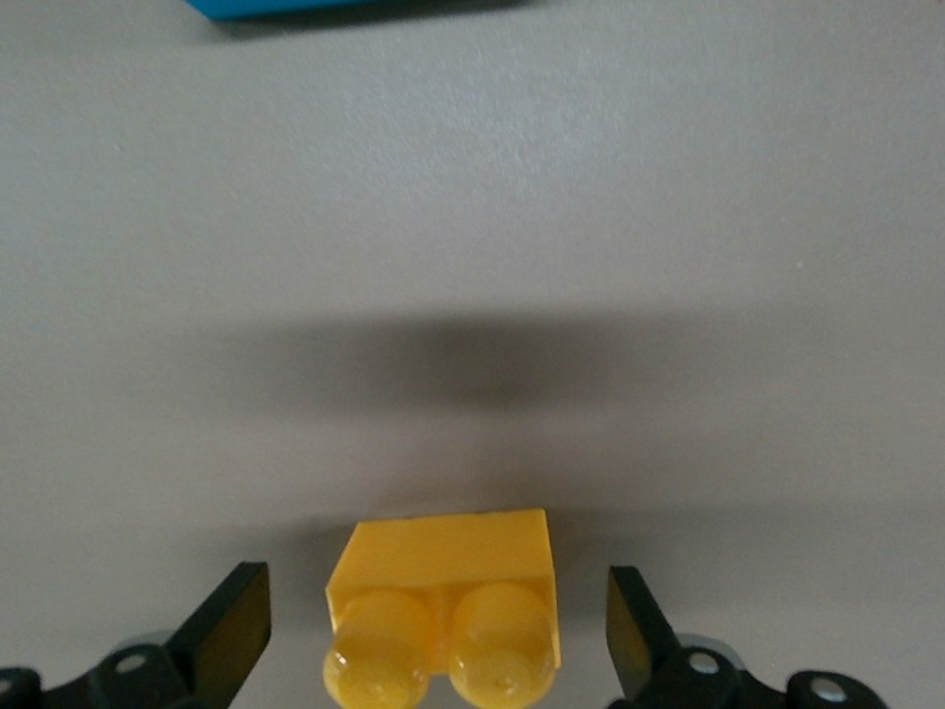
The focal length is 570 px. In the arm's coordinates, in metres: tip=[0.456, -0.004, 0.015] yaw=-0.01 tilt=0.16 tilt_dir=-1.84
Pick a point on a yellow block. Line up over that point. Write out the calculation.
Yellow block: at (445, 598)
Spot straight below the gripper: (441, 577)
Offset right in the image ≈ 0.002 m
Offset up in the image ≈ 0.001 m
Image right, in the arm's axes = (cos(yaw), sin(yaw)) = (cos(-0.01), sin(-0.01)) = (1.000, -0.010)
Image up, in the arm's axes = (-sin(yaw), cos(yaw)) = (0.010, 1.000)
Move = offset right · image right + offset up · image up = 0.002 · (1.000, -0.010) + 0.001 · (0.010, 1.000) = (0.002, 0.001) m
Target = tip + move = (0.456, -0.004) + (0.002, 0.001) = (0.458, -0.003) m
Distance to move = √(0.002² + 0.001²) = 0.002 m
Lined up before the move (within 0.02 m)? 0.002 < 0.02, so yes
